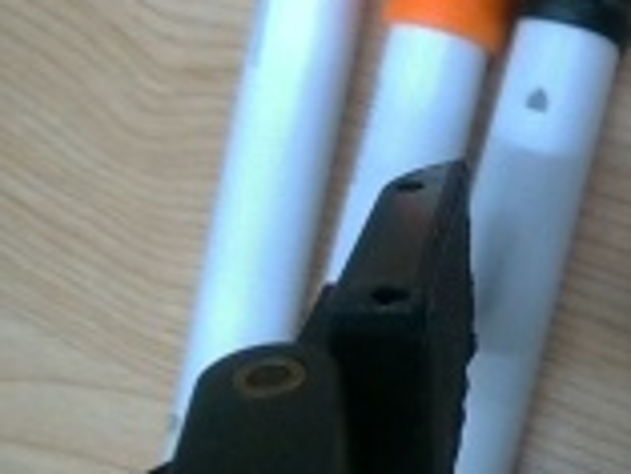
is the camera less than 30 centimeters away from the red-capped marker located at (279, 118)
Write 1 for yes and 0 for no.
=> 1
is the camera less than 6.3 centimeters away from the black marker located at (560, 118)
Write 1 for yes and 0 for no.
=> 0
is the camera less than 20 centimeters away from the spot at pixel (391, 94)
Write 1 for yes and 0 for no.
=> 1
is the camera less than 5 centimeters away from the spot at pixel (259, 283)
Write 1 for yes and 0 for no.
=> 0
